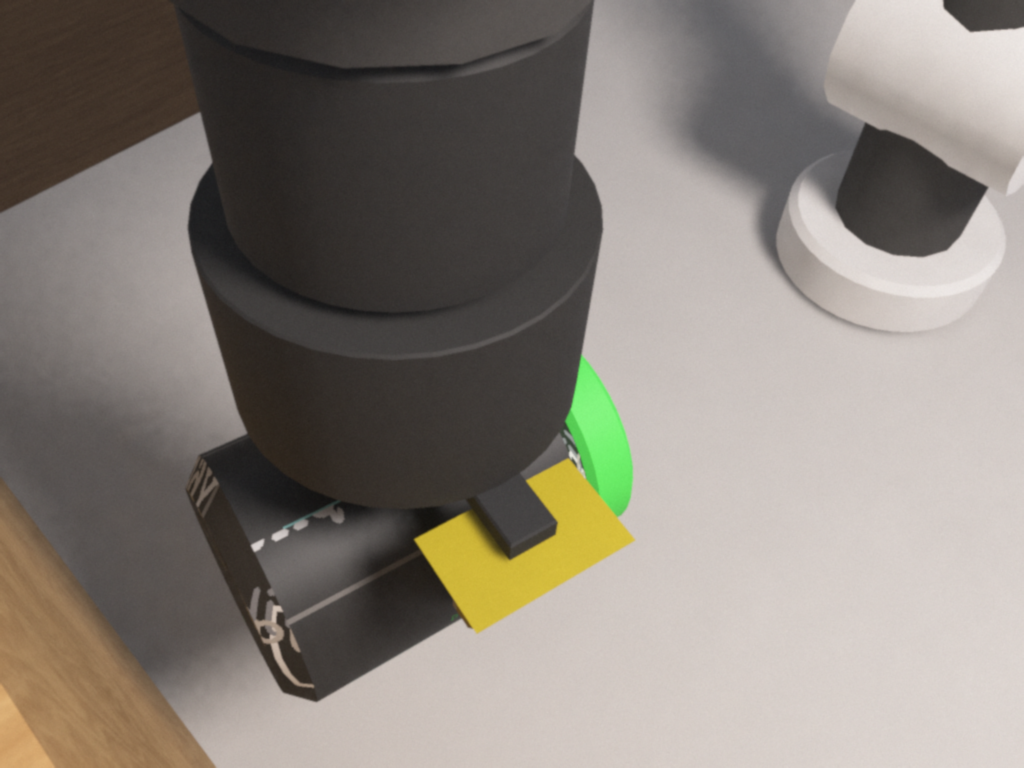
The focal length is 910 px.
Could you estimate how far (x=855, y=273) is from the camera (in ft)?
1.50

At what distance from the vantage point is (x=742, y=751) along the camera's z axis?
353 millimetres

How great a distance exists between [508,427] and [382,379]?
0.03 meters

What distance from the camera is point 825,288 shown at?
47.3 cm

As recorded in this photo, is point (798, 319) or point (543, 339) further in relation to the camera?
point (798, 319)

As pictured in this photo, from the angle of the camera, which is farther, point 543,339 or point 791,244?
point 791,244

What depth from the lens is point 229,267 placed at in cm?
15.7

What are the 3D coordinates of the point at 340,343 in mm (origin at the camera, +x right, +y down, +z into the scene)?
(-28, -7, 147)

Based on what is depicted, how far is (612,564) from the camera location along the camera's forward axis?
15.70 inches

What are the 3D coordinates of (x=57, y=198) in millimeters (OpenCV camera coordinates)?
(-265, -108, 530)

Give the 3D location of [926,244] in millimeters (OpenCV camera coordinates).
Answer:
(207, -70, 454)

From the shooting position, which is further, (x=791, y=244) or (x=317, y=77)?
(x=791, y=244)

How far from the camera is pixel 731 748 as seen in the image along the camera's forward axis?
35.4 cm

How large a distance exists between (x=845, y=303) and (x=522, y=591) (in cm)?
34.7

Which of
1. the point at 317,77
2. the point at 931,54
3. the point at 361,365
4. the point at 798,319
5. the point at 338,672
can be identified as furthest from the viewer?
the point at 798,319

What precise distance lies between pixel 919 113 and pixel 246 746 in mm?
383

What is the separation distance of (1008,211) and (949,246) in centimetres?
10.3

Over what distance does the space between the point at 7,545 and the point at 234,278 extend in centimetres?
12.2

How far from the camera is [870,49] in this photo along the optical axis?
0.39 m

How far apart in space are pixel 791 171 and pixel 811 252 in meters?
0.10

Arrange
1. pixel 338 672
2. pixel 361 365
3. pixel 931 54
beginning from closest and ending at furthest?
pixel 361 365 < pixel 338 672 < pixel 931 54

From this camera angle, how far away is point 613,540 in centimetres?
18.7

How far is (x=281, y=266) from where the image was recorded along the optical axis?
147mm
